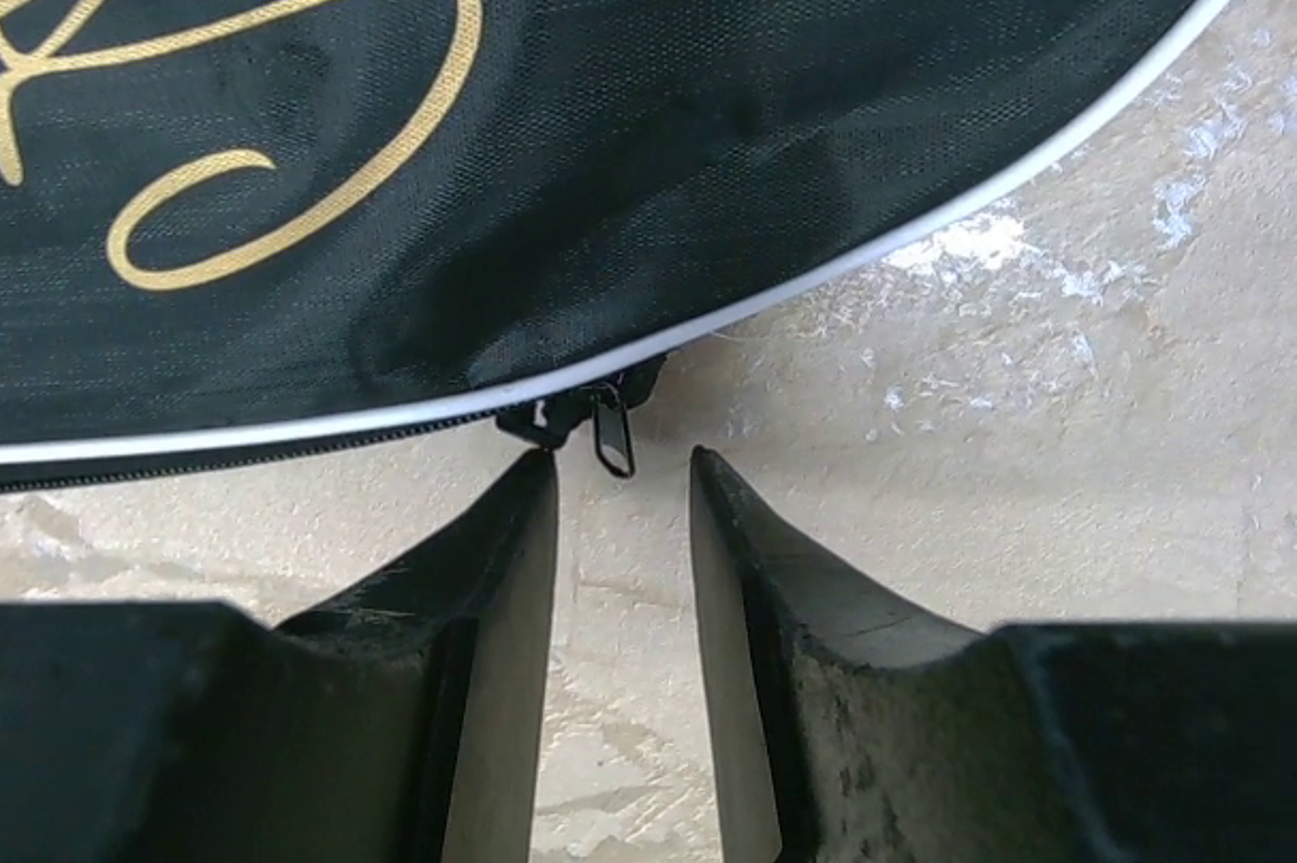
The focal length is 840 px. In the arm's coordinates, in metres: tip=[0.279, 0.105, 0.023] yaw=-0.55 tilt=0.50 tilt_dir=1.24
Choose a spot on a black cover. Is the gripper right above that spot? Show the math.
Black cover: at (635, 80)
Where the gripper would land: (629, 440)
Gap right in the image ≈ 0.004 m
Gap up in the image ≈ 0.066 m
Image right, in the arm's axes = (cos(yaw), sin(yaw)) = (cos(-0.55), sin(-0.55)) = (0.853, -0.523)
Image up, in the arm's axes = (-sin(yaw), cos(yaw)) = (0.523, 0.853)
Move = gap right × image right + gap up × image up = 0.004 × (0.853, -0.523) + 0.066 × (0.523, 0.853) = (0.038, 0.054) m
Goal = tip + move = (0.279, 0.105) + (0.038, 0.054) = (0.317, 0.159) m
Length of the move = √(0.038² + 0.054²) = 0.066 m
Lined up (within 0.02 m)? 0.066 ≥ 0.02, so no
